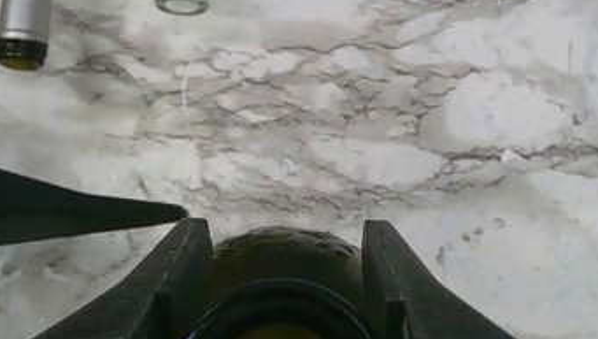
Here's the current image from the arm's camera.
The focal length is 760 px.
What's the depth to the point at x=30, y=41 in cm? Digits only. 42.5
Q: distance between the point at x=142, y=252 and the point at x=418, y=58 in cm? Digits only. 19.6
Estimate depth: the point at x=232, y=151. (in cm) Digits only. 45.0
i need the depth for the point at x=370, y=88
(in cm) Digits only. 43.8
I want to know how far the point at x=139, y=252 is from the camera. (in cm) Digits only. 45.3
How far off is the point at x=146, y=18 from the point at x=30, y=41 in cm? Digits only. 7.8
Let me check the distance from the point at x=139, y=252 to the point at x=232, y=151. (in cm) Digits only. 8.0
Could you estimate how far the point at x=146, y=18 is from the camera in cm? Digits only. 47.6
